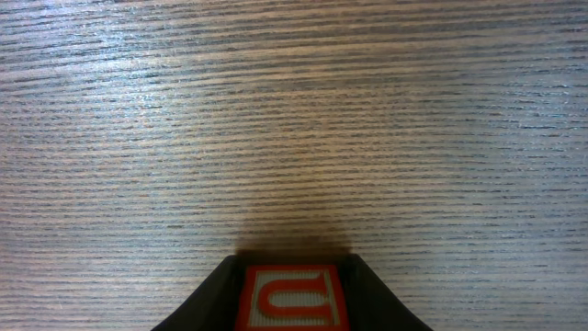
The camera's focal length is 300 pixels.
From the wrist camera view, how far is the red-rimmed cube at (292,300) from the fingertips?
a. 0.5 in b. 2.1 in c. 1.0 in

a. 0.5 in

